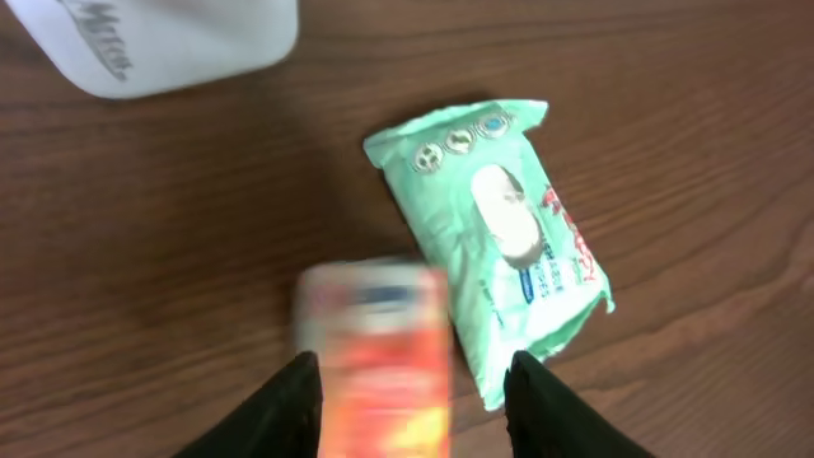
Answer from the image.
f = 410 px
Query: What planar move lines the claw up with the packet @ (490, 223), no forward motion?
Result: The move is 32 millimetres right and 3 millimetres up.
Query: Still short of the packet @ (490, 223) after the jaws advance 30 millimetres straight ahead?
Result: Yes
